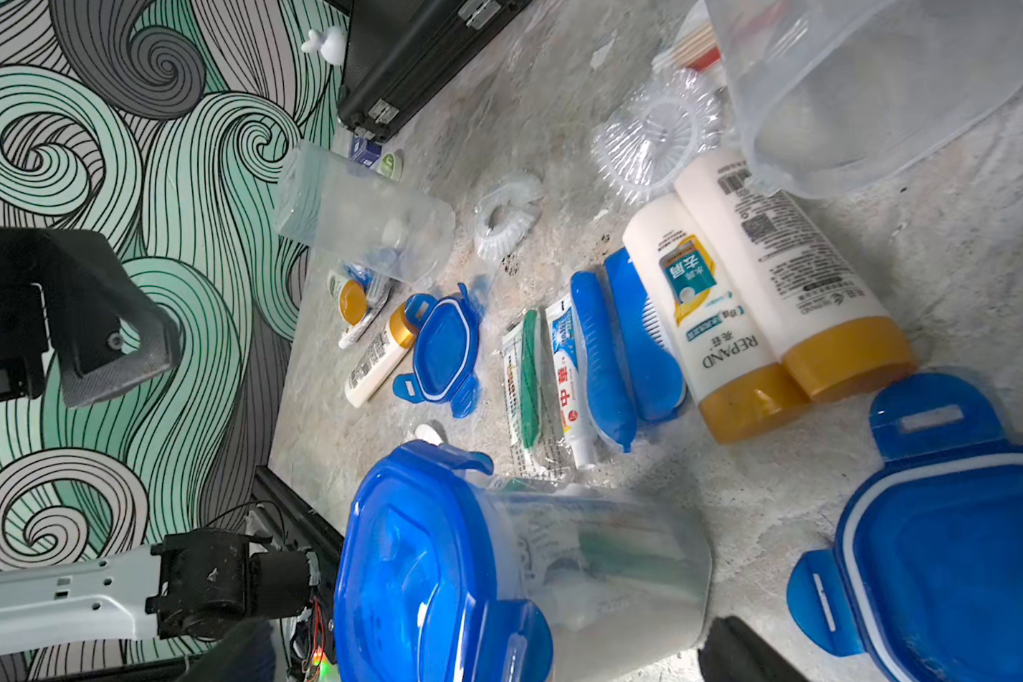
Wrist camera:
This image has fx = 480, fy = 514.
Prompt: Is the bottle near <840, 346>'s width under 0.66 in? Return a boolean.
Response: False

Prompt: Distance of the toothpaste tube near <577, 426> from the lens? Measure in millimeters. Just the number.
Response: 281

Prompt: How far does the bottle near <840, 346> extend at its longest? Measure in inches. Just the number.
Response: 4.8

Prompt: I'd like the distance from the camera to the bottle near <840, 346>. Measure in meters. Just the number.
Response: 0.177

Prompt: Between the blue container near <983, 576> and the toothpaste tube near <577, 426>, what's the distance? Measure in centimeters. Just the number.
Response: 16.7

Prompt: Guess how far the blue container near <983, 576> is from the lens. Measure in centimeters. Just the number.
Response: 15.3

